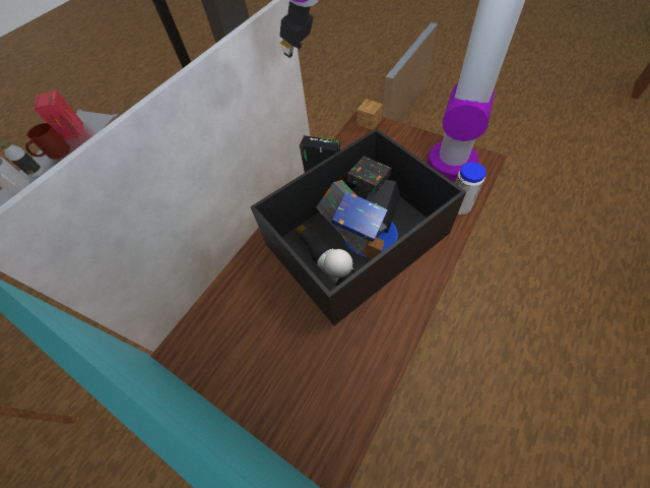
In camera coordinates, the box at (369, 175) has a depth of 85.9 cm.
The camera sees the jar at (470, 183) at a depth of 84.4 cm.
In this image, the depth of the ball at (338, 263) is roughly 75.6 cm.
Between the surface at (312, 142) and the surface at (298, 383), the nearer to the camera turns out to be the surface at (298, 383).
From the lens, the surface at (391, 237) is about 91.0 cm away.
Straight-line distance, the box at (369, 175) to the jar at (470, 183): 25.0 cm.
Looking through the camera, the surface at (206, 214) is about 113.8 cm away.
